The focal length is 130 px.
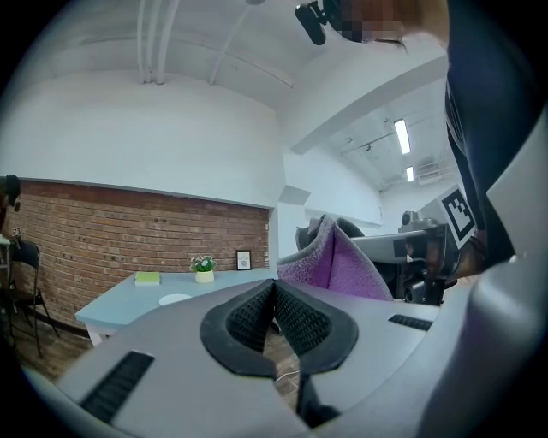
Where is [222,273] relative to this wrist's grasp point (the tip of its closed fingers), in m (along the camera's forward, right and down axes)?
(0.950, -0.464, 0.459)

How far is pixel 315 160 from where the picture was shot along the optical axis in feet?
7.197

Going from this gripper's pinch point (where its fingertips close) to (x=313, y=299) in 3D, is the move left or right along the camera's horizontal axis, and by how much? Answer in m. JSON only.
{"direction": "right", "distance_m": 0.018}

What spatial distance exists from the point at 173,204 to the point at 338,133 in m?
3.083

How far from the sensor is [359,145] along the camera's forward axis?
2.507 meters

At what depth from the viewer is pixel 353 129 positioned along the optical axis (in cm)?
212.6

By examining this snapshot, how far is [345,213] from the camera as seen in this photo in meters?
2.421

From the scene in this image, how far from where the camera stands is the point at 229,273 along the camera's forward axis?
1.073 metres

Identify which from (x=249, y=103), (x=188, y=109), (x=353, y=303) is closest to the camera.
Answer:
(x=353, y=303)

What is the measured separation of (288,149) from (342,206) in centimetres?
165.1

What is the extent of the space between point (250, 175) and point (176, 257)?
107.8 centimetres

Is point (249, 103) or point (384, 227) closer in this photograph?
point (249, 103)

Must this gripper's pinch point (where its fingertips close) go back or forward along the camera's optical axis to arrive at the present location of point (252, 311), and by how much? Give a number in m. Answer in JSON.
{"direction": "back", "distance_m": 0.034}

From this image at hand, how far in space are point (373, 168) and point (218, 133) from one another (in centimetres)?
446.7

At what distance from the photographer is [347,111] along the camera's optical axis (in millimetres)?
917

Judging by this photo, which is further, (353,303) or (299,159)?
(299,159)

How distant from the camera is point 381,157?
2.872 m

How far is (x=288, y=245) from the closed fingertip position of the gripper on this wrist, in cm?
132.2

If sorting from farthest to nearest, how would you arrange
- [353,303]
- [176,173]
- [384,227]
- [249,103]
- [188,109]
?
[384,227] → [249,103] → [188,109] → [176,173] → [353,303]

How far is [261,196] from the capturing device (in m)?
1.391

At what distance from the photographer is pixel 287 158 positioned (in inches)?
56.14

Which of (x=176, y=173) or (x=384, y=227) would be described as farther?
(x=384, y=227)

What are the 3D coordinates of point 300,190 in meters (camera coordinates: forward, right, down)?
(1.449, 0.307, -0.297)

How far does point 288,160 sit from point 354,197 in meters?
2.406

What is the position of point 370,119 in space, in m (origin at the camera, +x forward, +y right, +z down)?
(1.807, 1.885, -1.888)

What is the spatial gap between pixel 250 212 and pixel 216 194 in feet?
1.449

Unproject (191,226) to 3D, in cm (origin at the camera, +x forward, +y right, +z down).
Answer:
(106.6, -74.6, 9.2)
